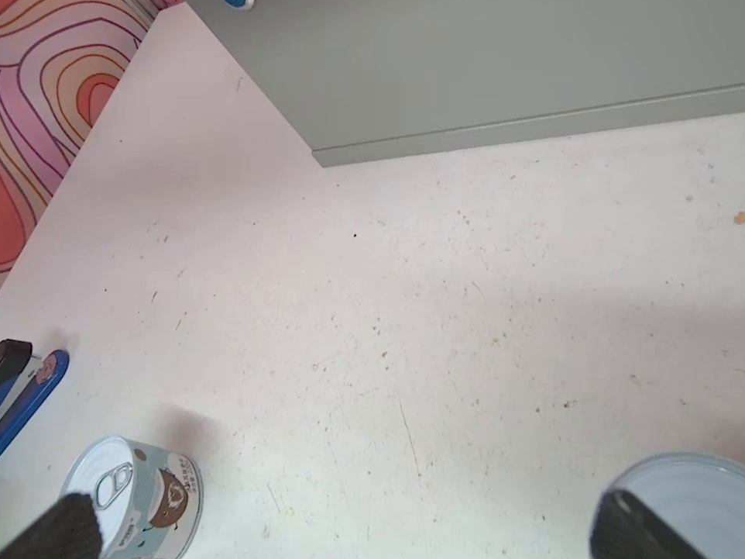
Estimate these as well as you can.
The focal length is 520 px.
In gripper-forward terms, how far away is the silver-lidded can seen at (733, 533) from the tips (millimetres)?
52
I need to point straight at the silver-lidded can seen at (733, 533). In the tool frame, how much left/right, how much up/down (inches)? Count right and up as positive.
[5.4, -3.3]
